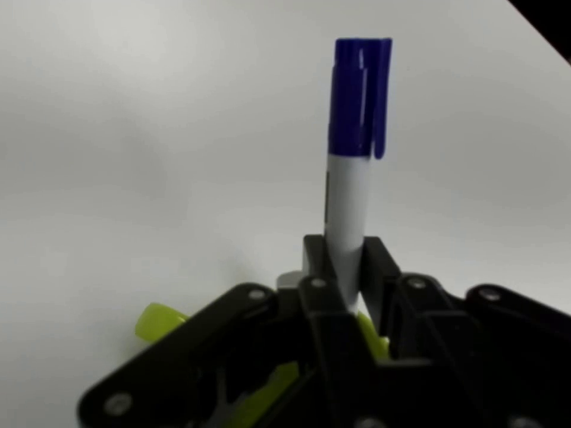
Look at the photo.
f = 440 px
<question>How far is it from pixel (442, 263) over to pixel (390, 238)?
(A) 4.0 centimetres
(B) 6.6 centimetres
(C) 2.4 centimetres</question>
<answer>(A) 4.0 centimetres</answer>
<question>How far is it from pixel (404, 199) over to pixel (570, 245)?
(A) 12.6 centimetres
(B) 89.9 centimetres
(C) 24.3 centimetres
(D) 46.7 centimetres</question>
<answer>(A) 12.6 centimetres</answer>
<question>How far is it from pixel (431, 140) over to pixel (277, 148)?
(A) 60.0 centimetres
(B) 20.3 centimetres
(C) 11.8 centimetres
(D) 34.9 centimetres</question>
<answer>(C) 11.8 centimetres</answer>
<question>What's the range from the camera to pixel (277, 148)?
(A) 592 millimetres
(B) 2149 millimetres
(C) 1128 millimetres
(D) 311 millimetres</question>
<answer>(D) 311 millimetres</answer>
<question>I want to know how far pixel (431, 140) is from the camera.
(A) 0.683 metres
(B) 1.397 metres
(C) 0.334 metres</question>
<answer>(C) 0.334 metres</answer>
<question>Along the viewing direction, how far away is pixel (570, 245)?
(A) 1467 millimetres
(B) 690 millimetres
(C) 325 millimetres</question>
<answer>(C) 325 millimetres</answer>
